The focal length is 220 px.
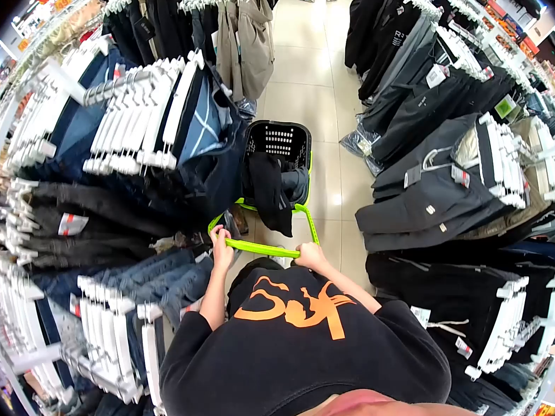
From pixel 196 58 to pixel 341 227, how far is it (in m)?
1.36

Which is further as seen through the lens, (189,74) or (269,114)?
(269,114)

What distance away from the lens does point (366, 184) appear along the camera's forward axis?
1442mm

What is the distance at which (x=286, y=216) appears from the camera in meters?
1.04

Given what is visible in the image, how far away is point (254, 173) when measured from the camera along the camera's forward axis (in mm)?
1012

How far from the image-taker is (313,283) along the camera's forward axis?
477 millimetres

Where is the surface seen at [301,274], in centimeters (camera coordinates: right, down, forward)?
(5.9, 16.2, 51.0)

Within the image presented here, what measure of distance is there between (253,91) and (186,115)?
0.67m

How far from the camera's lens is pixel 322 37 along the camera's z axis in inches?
71.16

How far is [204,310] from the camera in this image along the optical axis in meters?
0.44

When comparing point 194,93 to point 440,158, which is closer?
point 194,93

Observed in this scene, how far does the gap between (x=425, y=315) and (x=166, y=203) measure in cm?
98.4

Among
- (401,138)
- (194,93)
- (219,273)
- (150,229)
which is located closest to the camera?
(194,93)

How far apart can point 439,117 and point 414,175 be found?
45.3 cm

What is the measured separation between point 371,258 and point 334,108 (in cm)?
122.8

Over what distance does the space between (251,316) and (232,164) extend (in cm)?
51.9

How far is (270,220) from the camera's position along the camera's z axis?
3.469 ft

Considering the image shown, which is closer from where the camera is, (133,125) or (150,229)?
(133,125)

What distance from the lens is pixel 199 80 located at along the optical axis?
0.44 meters

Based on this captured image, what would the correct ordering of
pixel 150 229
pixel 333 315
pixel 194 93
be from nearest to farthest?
1. pixel 333 315
2. pixel 194 93
3. pixel 150 229

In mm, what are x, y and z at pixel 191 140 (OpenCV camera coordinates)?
(-205, -162, 467)

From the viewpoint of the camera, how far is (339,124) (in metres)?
1.61

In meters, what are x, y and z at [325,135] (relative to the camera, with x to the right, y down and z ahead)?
(0.366, -0.560, 1.579)
